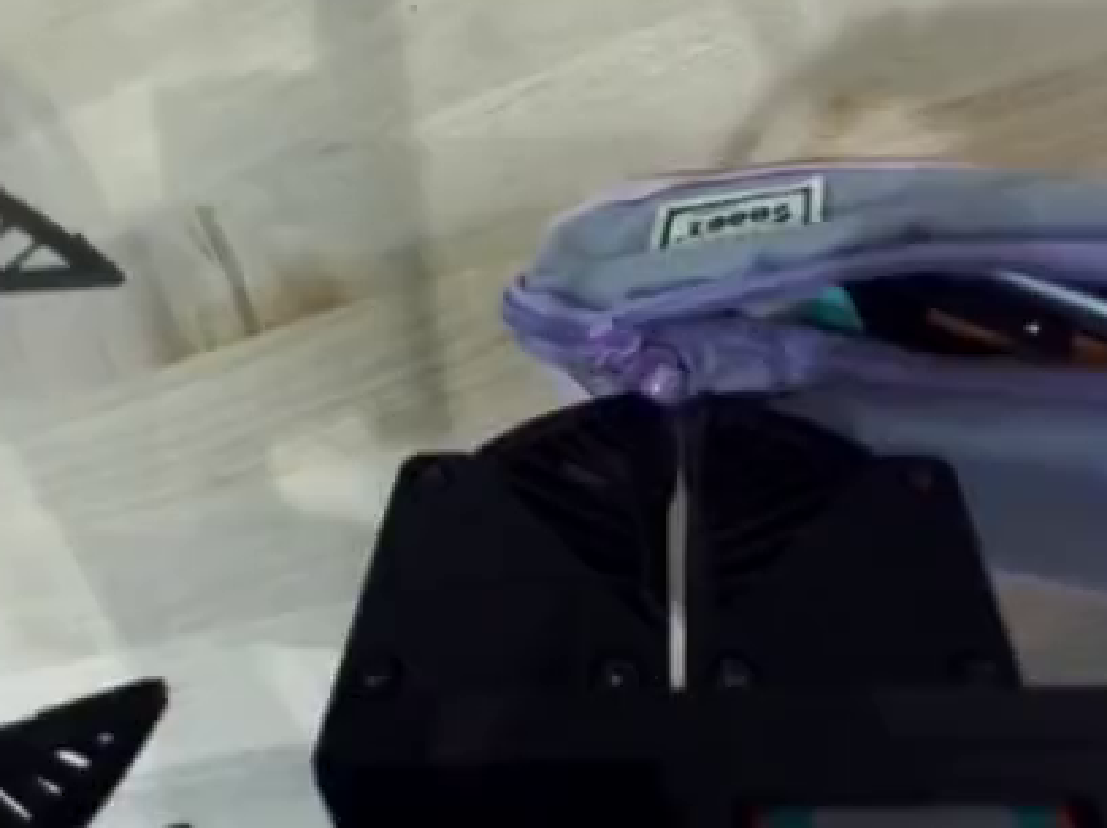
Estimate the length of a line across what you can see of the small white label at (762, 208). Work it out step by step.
True size: about 3.9 cm
Opposite edges: (655, 226), (821, 199)
Apparent size = sqrt((821 - 655)^2 + (226 - 199)^2) = 168 px
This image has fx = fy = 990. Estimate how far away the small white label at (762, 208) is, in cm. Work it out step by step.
Depth = focal length * true size / apparent size = 990 * 3.9 / 168 = 23.0 cm
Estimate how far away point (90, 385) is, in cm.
34.3
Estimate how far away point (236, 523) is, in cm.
33.3
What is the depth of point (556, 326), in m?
0.222
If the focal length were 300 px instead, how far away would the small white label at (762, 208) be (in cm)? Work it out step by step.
Depth = focal length * true size / apparent size = 300 * 3.9 / 168 = 7.0 cm
